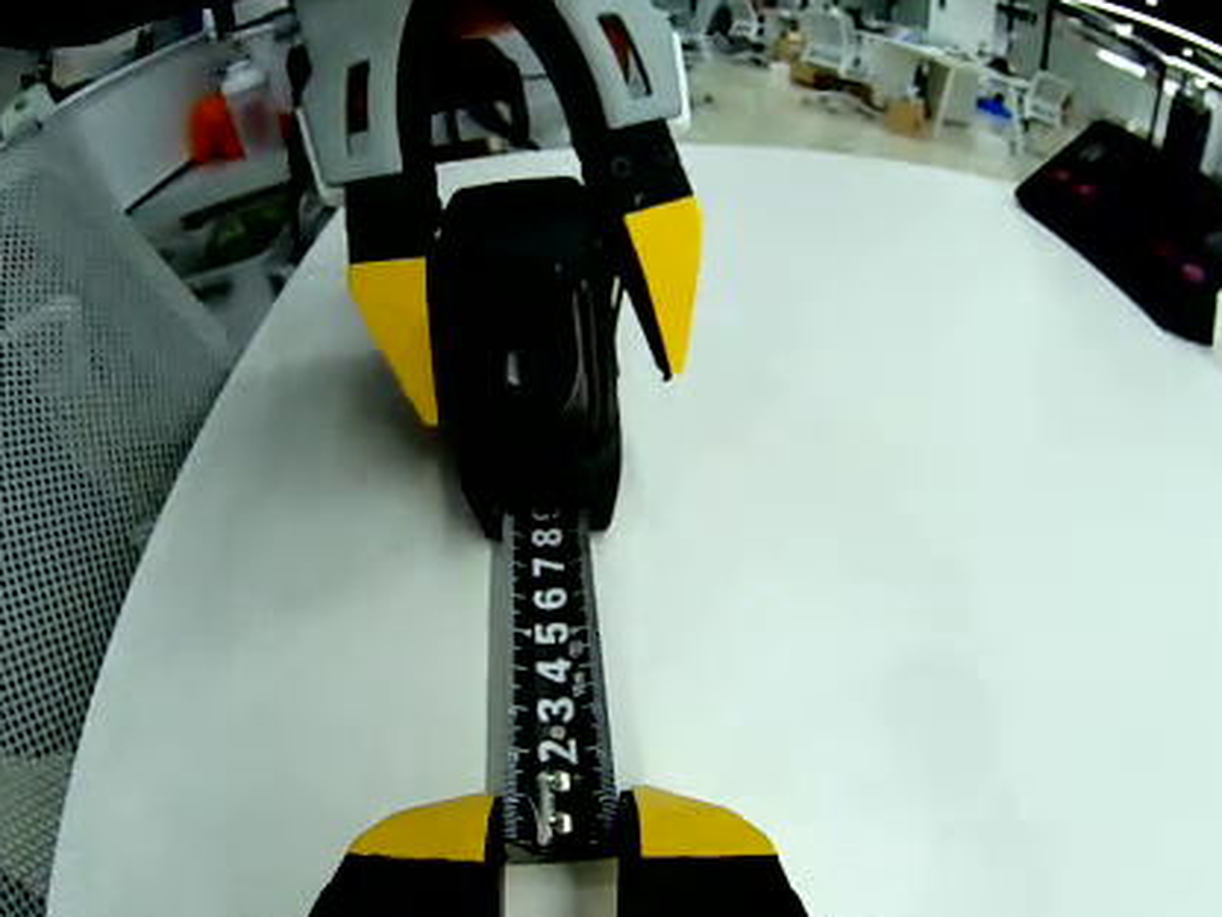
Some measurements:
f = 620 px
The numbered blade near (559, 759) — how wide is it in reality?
Width-wise, the numbered blade near (559, 759) comes in at 2.0 centimeters.
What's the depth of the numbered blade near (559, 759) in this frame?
Along the camera's viewing axis, the numbered blade near (559, 759) is 12.1 centimeters out.
